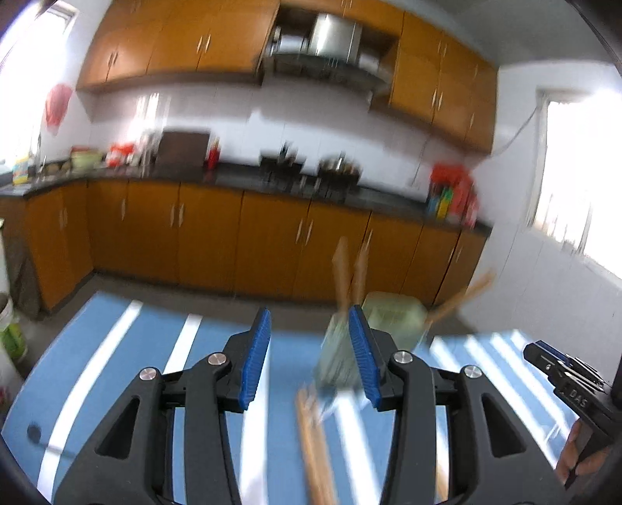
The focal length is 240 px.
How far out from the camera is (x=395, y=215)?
146.3 cm

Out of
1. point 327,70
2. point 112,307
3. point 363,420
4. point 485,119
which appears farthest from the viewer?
point 485,119

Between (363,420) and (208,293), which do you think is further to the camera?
(208,293)

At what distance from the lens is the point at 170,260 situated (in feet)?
4.437

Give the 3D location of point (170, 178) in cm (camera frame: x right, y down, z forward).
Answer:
(-79.8, -42.1, 116.4)

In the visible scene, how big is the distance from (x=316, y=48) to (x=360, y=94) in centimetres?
58.7

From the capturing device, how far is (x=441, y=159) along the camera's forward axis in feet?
6.364

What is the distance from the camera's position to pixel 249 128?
5.372ft

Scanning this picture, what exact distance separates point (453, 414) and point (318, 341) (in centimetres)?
40.6

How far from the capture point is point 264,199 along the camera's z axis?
4.284ft

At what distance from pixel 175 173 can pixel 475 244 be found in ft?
7.571

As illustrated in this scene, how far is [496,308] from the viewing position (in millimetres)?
1474

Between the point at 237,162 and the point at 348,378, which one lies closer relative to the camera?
the point at 348,378

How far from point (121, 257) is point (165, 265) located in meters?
0.376

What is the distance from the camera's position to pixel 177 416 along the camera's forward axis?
22.5 cm

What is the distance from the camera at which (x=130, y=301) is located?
1201 millimetres

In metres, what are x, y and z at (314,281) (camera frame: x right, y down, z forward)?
(0.028, 0.191, 1.563)

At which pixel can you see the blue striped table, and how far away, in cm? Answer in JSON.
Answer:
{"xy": [117, 350], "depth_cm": 27.8}
